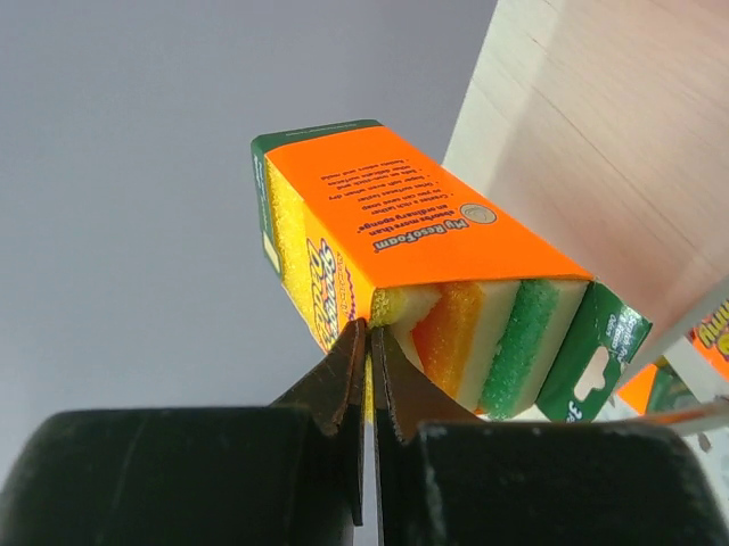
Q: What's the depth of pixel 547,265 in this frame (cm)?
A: 14.1cm or so.
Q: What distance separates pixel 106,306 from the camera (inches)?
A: It's 21.1in away.
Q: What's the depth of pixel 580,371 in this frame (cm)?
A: Estimated at 14.8cm.
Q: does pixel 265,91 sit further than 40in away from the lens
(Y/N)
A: N
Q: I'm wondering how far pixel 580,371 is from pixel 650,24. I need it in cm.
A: It's about 13.3cm.
